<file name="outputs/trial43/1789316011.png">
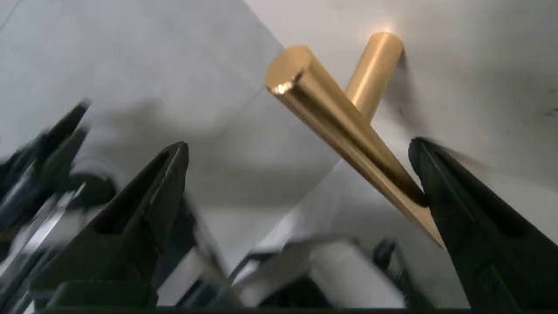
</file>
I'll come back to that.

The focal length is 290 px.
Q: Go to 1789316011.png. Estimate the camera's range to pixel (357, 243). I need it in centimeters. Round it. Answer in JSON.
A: {"answer_cm": 70}
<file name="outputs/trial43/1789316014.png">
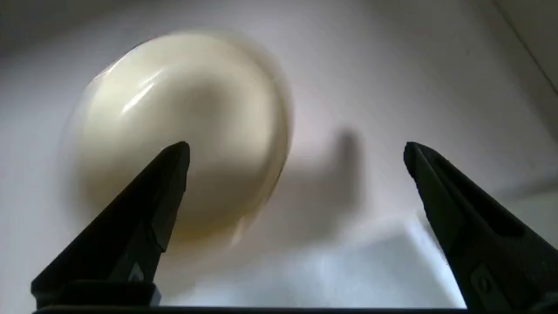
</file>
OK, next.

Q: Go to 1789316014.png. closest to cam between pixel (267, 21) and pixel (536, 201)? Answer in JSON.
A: {"answer": "pixel (536, 201)"}
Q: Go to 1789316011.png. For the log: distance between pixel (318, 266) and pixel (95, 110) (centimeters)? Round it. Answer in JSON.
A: {"answer_cm": 60}
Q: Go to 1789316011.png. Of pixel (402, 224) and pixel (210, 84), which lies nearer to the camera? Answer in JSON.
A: {"answer": "pixel (210, 84)"}
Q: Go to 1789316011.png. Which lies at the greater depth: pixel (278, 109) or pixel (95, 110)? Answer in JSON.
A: {"answer": "pixel (278, 109)"}
